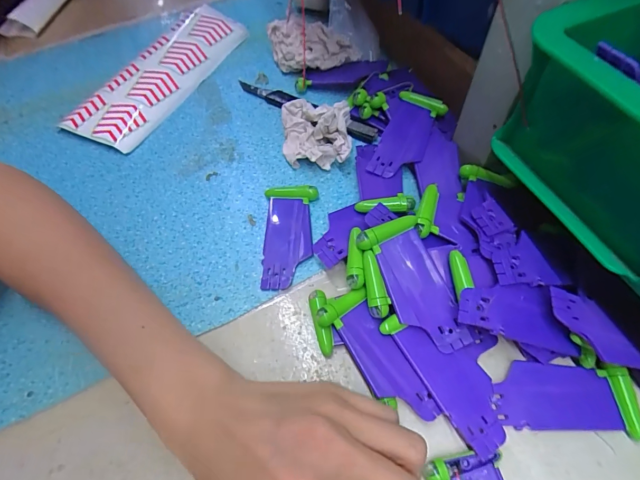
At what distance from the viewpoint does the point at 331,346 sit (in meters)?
0.240

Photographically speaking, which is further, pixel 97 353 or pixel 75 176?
pixel 75 176

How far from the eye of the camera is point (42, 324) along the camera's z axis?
258 mm

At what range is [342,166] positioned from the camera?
0.320 m

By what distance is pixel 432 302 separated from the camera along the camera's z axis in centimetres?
23.0

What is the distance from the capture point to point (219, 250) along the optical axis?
286mm

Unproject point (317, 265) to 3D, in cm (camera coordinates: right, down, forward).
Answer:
(-0.2, 2.0, 27.3)

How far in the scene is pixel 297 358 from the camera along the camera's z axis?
241 millimetres

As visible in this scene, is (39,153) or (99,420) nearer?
(99,420)

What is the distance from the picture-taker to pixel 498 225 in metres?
0.241

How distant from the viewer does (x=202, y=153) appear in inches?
13.39

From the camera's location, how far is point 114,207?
313 mm

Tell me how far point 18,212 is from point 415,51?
0.366 meters

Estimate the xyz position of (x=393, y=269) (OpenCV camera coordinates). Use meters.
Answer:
(0.049, 0.020, 0.237)

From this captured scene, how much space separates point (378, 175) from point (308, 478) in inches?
8.56

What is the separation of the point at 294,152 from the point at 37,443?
0.268 meters

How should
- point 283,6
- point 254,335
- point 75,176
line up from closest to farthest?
point 254,335 < point 75,176 < point 283,6

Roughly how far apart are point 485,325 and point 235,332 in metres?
0.163

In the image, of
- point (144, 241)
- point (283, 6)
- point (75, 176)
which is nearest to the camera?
point (144, 241)

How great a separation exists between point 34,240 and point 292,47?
0.281 m

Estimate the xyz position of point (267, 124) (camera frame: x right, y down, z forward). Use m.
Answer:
(-0.051, -0.113, 0.355)

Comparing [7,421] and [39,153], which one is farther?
[39,153]

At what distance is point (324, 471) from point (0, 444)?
212mm
